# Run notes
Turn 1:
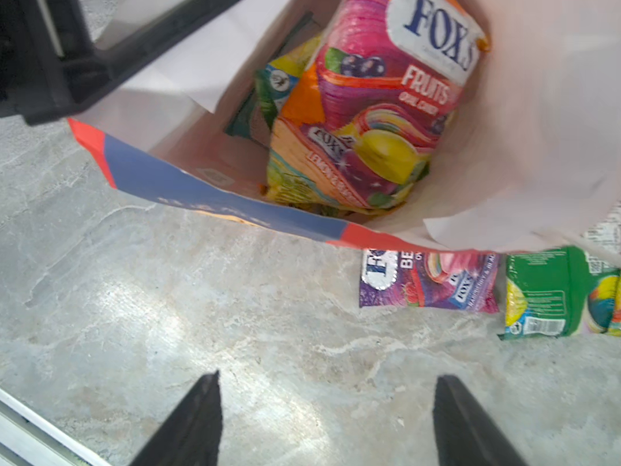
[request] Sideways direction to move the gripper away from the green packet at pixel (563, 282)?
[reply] Left
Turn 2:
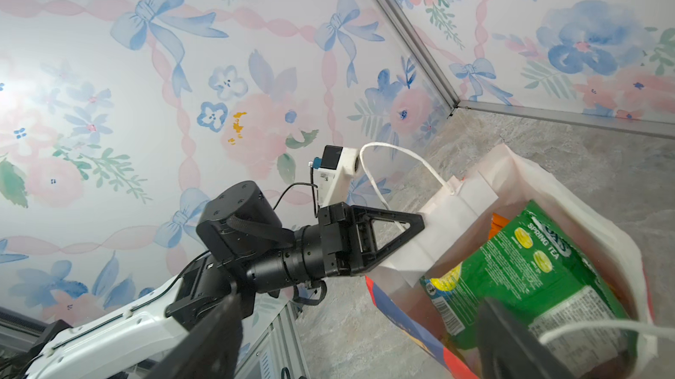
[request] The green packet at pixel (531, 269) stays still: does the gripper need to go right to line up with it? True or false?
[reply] True
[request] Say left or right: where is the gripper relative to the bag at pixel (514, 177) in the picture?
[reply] Left
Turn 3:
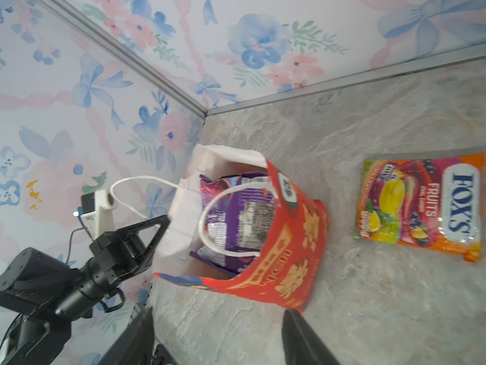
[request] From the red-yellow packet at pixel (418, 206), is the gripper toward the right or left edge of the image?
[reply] Left
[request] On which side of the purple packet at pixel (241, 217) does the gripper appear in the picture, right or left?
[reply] Left
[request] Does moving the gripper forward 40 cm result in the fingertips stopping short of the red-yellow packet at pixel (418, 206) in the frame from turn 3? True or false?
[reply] False
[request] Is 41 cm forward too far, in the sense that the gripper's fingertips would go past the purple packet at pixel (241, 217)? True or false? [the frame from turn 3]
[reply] True
